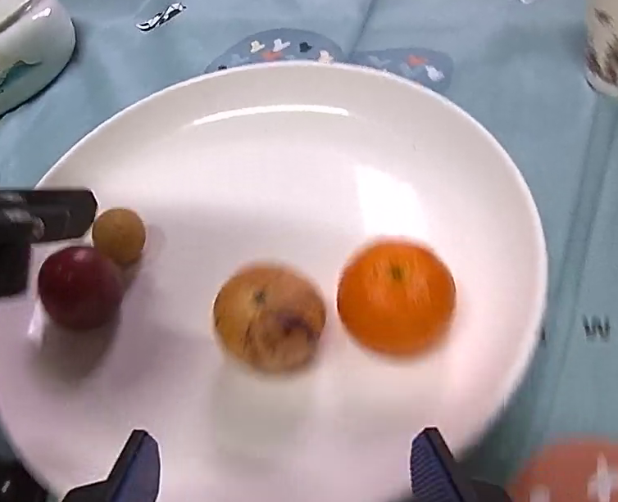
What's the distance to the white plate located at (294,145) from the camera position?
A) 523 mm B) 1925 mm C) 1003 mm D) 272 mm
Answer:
D) 272 mm
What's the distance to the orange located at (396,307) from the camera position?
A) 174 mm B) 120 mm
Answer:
A) 174 mm
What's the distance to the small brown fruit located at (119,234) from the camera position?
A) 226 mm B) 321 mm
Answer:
A) 226 mm
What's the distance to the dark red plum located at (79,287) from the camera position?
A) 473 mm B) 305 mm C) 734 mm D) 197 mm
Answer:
D) 197 mm
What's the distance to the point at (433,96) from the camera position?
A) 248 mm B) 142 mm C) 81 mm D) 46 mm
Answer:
A) 248 mm
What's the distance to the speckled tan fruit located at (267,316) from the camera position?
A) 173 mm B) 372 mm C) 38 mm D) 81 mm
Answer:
A) 173 mm
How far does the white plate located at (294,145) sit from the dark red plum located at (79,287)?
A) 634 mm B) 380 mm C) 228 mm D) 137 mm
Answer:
D) 137 mm
